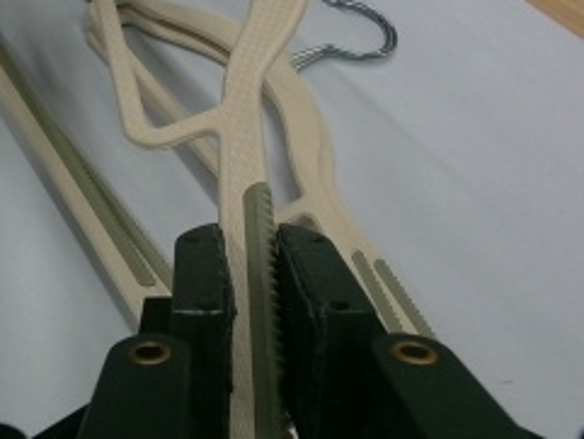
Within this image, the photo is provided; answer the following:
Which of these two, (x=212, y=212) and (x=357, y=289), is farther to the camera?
(x=212, y=212)

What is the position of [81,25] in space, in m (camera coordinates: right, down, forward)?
(-0.106, -0.098, 0.255)

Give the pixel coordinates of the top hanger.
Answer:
(255, 103)

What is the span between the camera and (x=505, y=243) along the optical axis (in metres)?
0.243

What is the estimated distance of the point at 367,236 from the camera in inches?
8.90

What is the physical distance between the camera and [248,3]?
29.7 cm

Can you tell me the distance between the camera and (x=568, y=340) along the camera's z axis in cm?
22.2

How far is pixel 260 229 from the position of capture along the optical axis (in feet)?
0.314

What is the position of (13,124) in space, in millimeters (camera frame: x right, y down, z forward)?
(-119, -41, 211)

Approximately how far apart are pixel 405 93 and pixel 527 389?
0.151 meters

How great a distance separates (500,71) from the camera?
1.028 ft

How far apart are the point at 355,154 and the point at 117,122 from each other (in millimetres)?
109

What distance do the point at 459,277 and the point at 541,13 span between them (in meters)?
0.217

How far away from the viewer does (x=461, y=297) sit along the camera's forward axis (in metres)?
0.221

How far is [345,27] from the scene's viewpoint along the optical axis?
304 mm

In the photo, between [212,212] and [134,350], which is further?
[212,212]

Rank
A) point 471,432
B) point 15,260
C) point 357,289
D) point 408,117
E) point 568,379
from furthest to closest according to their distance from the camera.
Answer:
point 408,117, point 568,379, point 15,260, point 357,289, point 471,432

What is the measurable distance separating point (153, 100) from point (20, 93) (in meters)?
0.059
